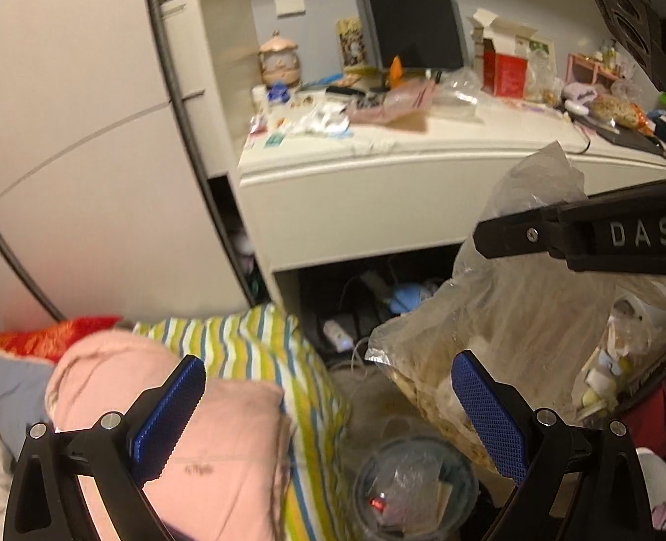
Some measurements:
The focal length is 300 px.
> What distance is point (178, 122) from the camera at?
36.3 centimeters
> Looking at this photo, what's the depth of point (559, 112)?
53.6 centimeters
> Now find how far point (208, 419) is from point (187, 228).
32.6 centimeters
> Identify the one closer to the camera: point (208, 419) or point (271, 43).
point (208, 419)
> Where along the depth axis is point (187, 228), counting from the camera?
49.2 centimeters
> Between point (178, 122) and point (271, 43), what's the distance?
48.6 centimeters
